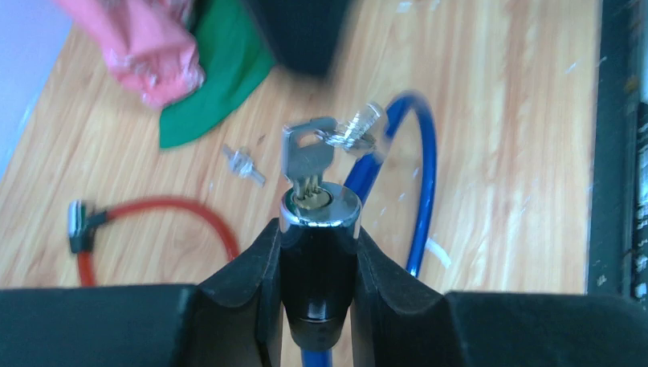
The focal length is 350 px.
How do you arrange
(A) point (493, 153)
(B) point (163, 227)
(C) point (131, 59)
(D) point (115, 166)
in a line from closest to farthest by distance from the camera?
(A) point (493, 153), (C) point (131, 59), (B) point (163, 227), (D) point (115, 166)

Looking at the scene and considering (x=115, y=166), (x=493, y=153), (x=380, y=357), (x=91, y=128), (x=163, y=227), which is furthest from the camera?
(x=91, y=128)

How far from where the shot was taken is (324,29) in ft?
0.25

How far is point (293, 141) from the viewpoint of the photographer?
0.299 feet

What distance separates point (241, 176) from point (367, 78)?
0.17 m

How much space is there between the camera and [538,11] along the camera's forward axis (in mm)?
329

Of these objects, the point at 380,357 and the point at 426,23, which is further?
the point at 426,23

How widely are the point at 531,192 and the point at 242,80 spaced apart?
317 mm

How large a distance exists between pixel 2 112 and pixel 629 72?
0.75m

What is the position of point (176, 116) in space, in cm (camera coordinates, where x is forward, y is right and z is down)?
(42.0, -17.9, -8.2)

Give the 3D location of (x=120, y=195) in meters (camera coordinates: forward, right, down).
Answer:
(0.416, -0.246, 0.015)

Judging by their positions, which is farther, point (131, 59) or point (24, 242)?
point (24, 242)

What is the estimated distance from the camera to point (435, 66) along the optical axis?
0.34 meters

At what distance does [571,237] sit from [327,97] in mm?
254

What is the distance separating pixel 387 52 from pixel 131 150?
330 millimetres

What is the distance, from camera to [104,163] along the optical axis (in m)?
0.44

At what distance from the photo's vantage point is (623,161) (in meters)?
0.28

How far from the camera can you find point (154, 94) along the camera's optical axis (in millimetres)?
412

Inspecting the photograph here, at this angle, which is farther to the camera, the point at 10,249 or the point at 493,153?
the point at 10,249

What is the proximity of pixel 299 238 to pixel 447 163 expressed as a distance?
247 millimetres

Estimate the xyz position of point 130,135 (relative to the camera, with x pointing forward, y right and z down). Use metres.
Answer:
(0.441, -0.247, -0.061)

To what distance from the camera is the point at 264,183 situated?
362mm

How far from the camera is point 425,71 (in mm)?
346
